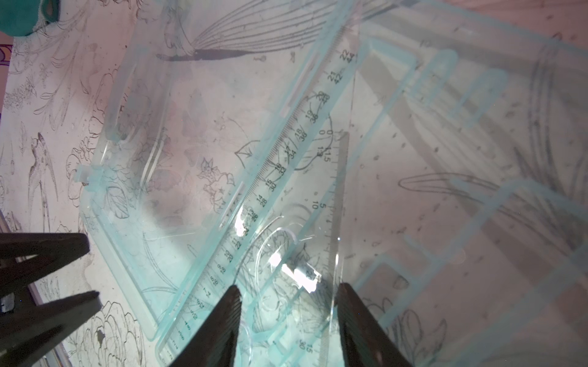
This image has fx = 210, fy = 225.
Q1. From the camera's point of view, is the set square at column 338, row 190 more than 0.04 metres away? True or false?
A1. true

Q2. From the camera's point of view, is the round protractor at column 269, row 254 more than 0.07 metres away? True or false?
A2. true

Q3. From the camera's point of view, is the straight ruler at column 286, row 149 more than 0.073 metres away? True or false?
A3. true

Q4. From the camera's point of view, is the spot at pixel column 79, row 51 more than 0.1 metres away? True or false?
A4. true

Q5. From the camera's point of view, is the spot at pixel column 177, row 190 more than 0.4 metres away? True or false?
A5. false

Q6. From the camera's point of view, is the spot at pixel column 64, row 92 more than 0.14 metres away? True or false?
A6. true

